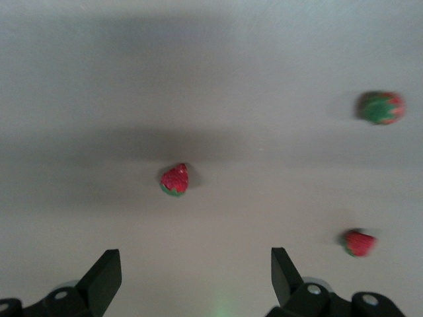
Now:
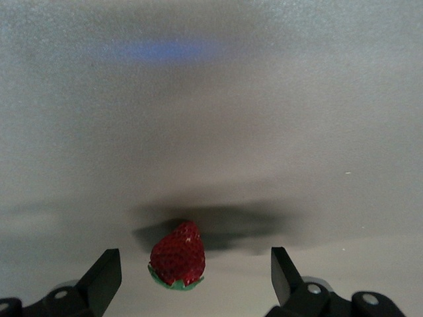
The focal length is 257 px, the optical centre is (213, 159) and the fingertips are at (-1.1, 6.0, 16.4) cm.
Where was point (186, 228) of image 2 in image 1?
[182, 166]
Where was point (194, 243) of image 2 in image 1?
[185, 173]
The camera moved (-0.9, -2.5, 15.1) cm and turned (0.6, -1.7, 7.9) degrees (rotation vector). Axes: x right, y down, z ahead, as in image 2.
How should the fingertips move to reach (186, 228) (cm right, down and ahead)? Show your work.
Match in image 1: (182, 166)
Lens distortion: small
With the camera's turn undone = (182, 166) rotated by (-0.6, 1.7, -7.9) degrees = (191, 172)
Parallax in y = 172 − 228 = -56 px
Pixels from centre = 172 − 159 = 13 px
Depth = (focal length × move down − pixels from centre × move ahead) / parallax = (257 × (-2.5) − 13 × 15.1) / (-56) = (-642.5 − 196.3) / (-56) = -838.8 / (-56) = 15.0 cm
Right of the camera = (x − centre x) × depth / focal length = (186 − 213) × 15.0 / 257 = -1.6 cm
Down from the camera = (y − centre y) × depth / focal length = (228 − 159) × 15.0 / 257 = 4.0 cm
From the fingertips = (right, down, depth) − fingertips = (-1.6, 4.0, 15.0) − (-1.1, 6.0, 16.4) = (-0.5, -2.0, -1.4) cm
Between the fingers? no
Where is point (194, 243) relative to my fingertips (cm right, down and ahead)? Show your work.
Match in image 1: (185, 173)
Lens distortion: small
With the camera's turn undone = (185, 173) rotated by (-0.6, 1.7, -7.9) degrees = (195, 179)
Parallax in y = 179 − 243 = -64 px
Pixels from centre = 179 − 159 = 20 px
Depth = (focal length × move down − pixels from centre × move ahead) / parallax = (257 × (-2.5) − 20 × 15.1) / (-64) = (-642.5 − 302) / (-64) = -944.5 / (-64) = 14.8 cm
Right of the camera = (x − centre x) × depth / focal length = (194 − 213) × 14.8 / 257 = -1.1 cm
Down from the camera = (y − centre y) × depth / focal length = (243 − 159) × 14.8 / 257 = 4.8 cm
From the fingertips = (right, down, depth) − fingertips = (-1.1, 4.8, 14.8) − (-1.1, 6.0, 16.4) = (0.0, -1.2, -1.6) cm
Between the fingers? maybe
